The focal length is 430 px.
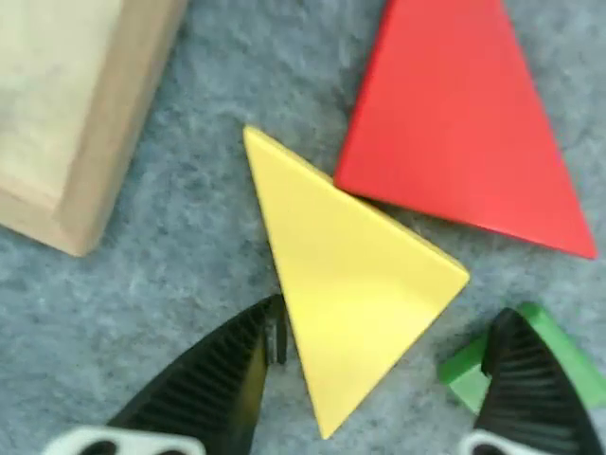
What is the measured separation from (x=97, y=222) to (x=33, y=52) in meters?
0.041

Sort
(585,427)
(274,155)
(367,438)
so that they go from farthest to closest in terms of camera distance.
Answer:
(367,438)
(274,155)
(585,427)

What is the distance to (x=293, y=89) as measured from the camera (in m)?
0.101

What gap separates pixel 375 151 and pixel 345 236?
0.072ft

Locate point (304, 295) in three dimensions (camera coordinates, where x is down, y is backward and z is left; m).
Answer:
(0.017, -0.110, 0.003)

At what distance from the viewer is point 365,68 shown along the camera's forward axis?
0.323ft

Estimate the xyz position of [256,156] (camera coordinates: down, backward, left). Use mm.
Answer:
(-16, -99, 14)

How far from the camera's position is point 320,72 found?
3.91 inches

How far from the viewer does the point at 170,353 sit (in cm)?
12.9

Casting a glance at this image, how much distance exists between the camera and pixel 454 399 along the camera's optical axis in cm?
13.3

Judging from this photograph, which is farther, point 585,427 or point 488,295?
point 488,295

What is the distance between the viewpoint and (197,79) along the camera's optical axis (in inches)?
3.98

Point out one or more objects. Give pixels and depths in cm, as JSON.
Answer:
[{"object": "red triangle", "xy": [456, 124], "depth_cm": 9.4}, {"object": "yellow triangle", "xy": [347, 277], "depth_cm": 10.8}]

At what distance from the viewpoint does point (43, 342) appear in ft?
0.422

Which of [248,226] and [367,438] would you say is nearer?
[248,226]

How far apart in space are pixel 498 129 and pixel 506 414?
0.059 metres

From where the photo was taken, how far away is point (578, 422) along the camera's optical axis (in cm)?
7.8
